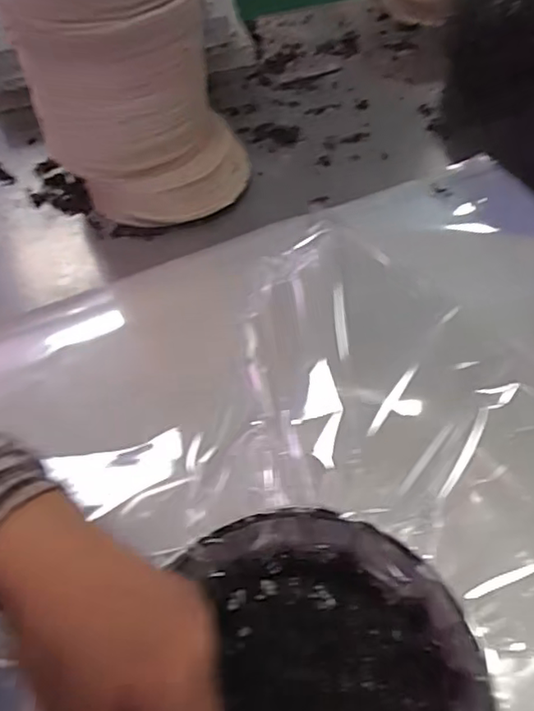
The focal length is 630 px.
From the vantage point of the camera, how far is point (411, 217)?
25.04 inches

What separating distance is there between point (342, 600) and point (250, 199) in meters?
0.41

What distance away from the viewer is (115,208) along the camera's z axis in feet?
2.12

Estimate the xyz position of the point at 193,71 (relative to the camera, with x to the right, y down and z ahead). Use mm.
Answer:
(-66, -257, 559)

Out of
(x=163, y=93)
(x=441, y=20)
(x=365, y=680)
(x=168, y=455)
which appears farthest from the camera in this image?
(x=441, y=20)

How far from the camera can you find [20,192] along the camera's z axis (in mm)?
684

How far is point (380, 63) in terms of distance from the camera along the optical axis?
81.0 centimetres

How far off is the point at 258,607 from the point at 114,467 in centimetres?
14.9

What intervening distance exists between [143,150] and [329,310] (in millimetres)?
270

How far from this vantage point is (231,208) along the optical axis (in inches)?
25.67

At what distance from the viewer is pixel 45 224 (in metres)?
0.67

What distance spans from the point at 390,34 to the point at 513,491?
664 millimetres

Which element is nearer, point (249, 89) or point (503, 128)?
point (503, 128)

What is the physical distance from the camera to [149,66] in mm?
508

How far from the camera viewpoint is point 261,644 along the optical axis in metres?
0.40

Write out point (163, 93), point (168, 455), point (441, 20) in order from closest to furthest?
point (168, 455) → point (163, 93) → point (441, 20)

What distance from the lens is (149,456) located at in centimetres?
48.1

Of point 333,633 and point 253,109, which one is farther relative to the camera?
point 253,109

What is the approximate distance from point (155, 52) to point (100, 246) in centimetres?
21.7

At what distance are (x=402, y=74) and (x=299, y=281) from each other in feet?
1.72

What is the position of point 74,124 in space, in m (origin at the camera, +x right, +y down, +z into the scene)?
(-0.170, -0.205, 0.560)

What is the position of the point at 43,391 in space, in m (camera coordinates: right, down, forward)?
(-0.180, 0.028, 0.533)

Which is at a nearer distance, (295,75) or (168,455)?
(168,455)
